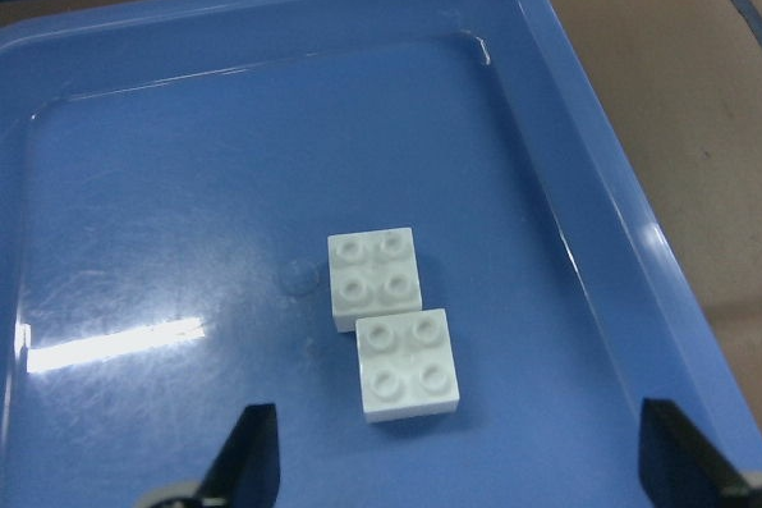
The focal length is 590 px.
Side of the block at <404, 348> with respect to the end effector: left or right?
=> left
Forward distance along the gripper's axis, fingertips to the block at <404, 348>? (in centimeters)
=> about 4.1 cm
